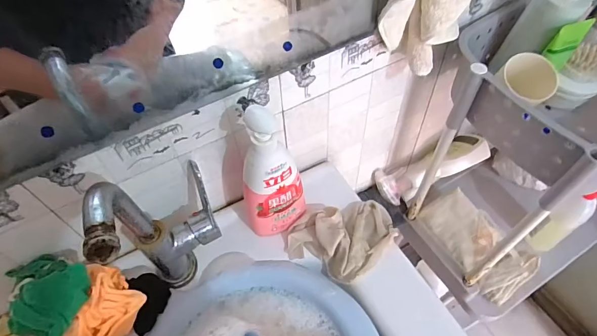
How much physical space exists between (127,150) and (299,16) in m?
0.24

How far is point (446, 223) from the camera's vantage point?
808 millimetres

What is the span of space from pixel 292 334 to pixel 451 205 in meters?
0.49

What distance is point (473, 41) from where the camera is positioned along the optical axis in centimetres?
56.0

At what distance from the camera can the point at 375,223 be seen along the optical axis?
541mm

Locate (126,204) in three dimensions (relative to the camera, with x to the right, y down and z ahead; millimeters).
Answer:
(-173, 37, 373)

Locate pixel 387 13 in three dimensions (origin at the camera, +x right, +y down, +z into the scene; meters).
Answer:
(0.105, -0.180, 0.433)

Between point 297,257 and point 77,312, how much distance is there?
0.28 meters

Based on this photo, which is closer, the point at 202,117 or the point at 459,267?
the point at 202,117

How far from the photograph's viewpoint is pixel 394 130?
69.8cm

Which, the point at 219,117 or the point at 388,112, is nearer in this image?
the point at 219,117

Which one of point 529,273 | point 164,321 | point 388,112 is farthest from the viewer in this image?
point 529,273

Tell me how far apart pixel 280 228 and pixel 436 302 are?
232mm

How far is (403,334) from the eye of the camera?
47.5cm

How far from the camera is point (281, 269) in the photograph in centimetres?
52.2

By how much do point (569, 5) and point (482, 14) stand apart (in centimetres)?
11.3

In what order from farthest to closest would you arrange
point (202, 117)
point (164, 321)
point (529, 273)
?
1. point (529, 273)
2. point (164, 321)
3. point (202, 117)

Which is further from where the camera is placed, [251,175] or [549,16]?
[549,16]

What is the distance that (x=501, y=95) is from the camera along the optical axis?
49.1 cm

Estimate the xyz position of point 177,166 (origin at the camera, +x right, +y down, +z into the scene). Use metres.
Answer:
(-0.154, -0.002, 0.472)

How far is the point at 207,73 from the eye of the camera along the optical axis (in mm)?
393

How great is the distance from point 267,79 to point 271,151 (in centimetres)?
9.0

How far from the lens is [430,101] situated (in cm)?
68.6
